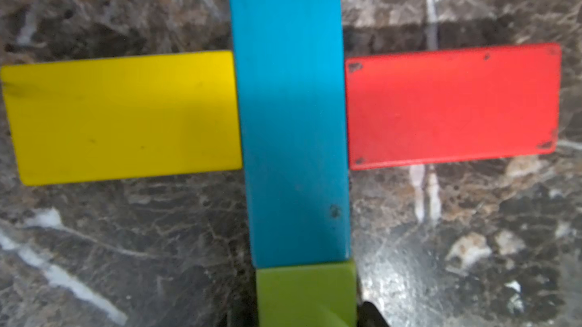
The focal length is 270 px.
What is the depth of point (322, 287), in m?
0.080
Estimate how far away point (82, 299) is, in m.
0.093
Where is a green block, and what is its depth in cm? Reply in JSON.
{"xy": [308, 306], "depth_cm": 8.1}
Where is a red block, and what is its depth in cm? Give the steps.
Position in the image: (461, 105)
Edge pixels: (347, 114), (558, 98)
Span in pixels = sqrt((558 - 347)^2 + (114 - 98)^2) = 212 px
True span: about 6.0 cm
Distance from the camera = focal length * true span / span in pixels = 270 * 6.0 / 212 = 7.6 cm
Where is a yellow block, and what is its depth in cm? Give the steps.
Position in the image: (123, 116)
Edge pixels: (10, 126), (237, 109)
Span in pixels = sqrt((237 - 10)^2 + (126 - 109)^2) = 228 px
True span: about 5.9 cm
Distance from the camera = focal length * true span / span in pixels = 270 * 5.9 / 228 = 7.0 cm
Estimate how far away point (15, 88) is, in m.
0.070
